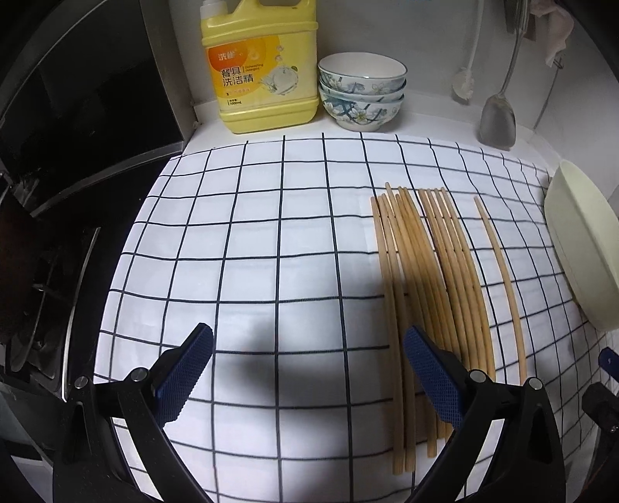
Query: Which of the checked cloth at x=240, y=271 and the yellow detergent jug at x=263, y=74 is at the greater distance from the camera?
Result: The yellow detergent jug
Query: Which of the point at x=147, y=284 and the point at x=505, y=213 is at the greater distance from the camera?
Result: The point at x=505, y=213
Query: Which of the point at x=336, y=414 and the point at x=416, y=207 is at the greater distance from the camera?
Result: The point at x=416, y=207
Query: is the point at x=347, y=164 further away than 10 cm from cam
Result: Yes
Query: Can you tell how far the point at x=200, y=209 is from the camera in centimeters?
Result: 22.2 cm
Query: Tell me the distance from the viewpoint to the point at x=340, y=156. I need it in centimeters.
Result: 25.0 cm
